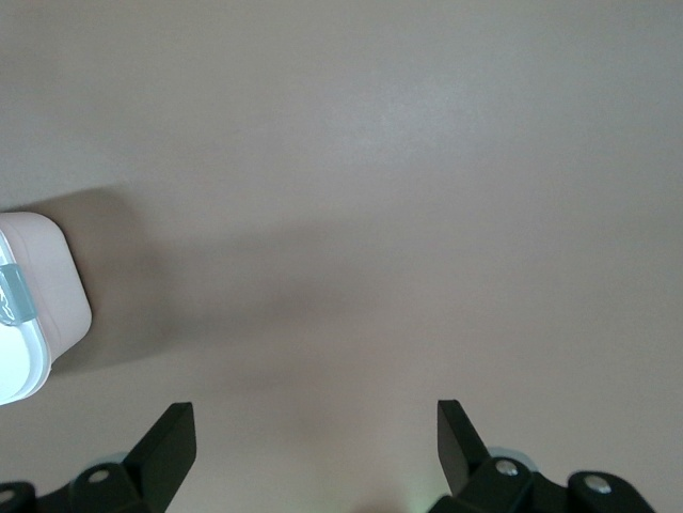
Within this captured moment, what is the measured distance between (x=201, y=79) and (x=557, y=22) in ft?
1.51

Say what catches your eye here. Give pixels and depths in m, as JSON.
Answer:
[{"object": "box", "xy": [47, 290], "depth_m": 0.503}]

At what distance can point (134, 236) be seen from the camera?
58.2cm

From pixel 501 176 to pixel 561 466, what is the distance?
1.564ft

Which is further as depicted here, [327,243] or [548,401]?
[548,401]

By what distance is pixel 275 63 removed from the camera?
1.739ft

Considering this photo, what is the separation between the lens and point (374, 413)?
641 mm

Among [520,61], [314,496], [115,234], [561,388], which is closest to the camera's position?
[520,61]

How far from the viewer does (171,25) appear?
521 millimetres

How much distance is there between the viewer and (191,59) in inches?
20.85

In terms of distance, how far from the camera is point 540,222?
572mm

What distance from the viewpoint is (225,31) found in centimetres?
52.2

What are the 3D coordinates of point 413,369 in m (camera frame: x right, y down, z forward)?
(0.105, 0.168, 0.624)

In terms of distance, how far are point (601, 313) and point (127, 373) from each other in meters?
0.72

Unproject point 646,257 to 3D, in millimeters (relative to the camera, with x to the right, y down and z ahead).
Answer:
(429, -2, 581)

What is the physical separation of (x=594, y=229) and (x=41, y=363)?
72.8cm

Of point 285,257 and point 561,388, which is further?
point 561,388

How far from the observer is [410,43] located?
1.716 feet
